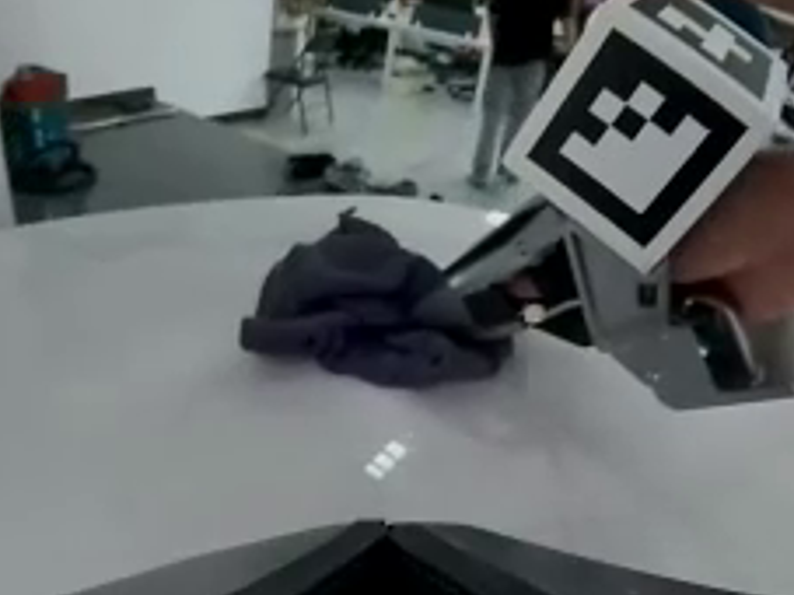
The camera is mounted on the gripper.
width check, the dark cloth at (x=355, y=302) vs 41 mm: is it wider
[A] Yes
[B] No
A
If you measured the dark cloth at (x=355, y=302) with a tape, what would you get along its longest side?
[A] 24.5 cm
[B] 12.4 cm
B
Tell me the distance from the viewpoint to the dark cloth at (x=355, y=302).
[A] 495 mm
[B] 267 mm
B
